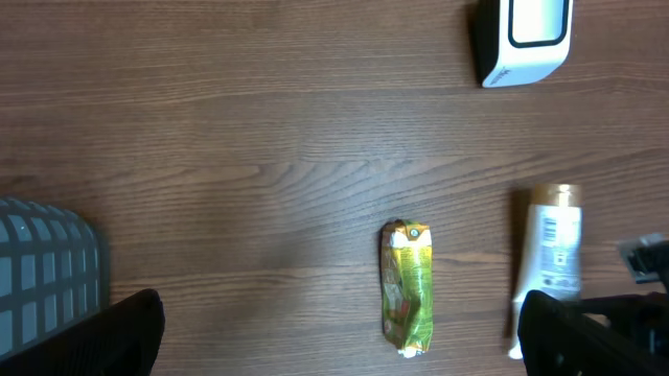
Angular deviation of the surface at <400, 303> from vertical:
19°
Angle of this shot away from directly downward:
7°
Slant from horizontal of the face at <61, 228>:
80°
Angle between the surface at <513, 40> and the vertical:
75°
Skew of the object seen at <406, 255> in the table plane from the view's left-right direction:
89°
